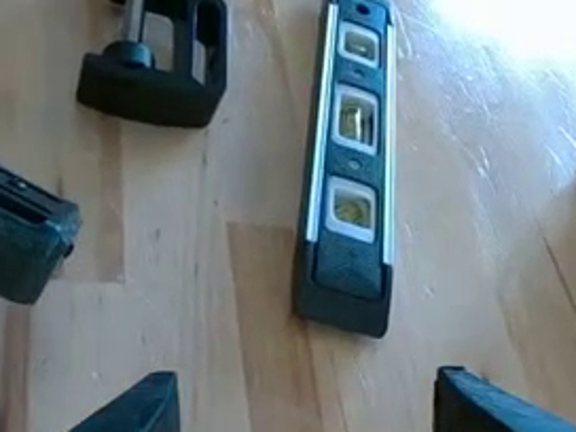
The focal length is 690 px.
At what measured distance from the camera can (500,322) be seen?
318 millimetres

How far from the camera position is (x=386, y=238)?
30.1 centimetres

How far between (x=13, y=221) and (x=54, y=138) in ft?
0.383

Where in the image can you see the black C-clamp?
(153, 54)

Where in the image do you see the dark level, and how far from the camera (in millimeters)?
(344,151), 325 millimeters

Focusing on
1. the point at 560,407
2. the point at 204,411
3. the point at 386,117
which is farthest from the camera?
the point at 386,117

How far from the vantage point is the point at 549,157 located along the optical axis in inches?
16.13

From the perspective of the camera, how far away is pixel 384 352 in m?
0.284

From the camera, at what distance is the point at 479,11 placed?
1.567ft

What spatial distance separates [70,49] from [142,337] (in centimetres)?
14.9

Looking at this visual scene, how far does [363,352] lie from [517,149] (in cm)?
18.4

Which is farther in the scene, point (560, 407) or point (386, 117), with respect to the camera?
point (386, 117)

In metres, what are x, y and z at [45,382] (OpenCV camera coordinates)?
(-0.082, 0.056, 0.223)

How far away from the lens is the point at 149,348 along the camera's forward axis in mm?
245

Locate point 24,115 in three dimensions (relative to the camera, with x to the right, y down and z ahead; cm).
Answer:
(-11.1, -4.2, 28.6)

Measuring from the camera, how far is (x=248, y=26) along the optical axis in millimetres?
377

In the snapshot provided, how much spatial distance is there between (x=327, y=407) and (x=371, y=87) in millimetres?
174

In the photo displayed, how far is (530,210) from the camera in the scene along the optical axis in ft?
1.228

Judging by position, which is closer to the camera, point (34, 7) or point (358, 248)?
point (358, 248)
